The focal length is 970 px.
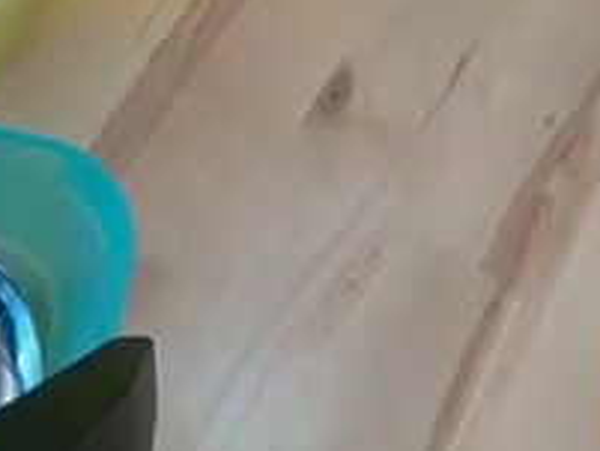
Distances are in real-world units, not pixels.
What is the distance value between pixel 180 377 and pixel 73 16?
99 mm

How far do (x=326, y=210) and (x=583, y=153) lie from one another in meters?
0.086

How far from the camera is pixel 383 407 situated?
0.847ft

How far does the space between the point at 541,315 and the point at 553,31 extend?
0.089 meters

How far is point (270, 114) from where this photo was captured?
0.266m

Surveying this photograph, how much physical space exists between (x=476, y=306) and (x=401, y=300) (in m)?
0.023

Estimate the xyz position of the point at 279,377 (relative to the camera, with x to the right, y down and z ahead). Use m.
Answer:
(-0.005, 0.039, 0.251)

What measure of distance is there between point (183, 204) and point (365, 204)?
0.051 metres

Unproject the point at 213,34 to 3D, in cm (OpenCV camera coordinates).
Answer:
(-2.4, -5.3, 26.5)

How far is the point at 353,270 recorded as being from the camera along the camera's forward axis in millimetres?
264

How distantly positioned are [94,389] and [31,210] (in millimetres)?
122

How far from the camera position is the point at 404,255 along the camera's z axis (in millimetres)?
269

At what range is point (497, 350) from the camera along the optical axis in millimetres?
272

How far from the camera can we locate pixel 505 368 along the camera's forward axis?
0.890 feet

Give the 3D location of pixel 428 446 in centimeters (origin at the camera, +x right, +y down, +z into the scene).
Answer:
(3.4, 5.9, 26.0)

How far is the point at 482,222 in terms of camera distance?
0.279 m

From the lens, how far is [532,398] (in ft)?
0.891

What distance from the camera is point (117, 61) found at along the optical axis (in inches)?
10.06
